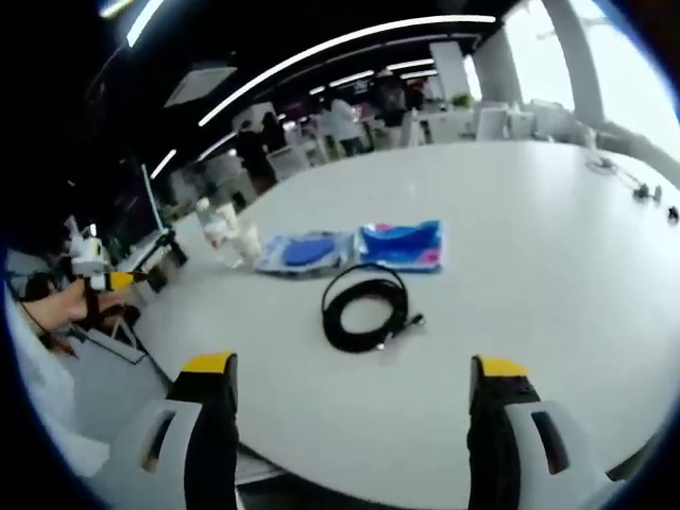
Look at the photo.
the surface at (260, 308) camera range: 33.4 cm
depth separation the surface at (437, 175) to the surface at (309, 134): 267.4 cm
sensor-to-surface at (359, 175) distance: 77.0 cm
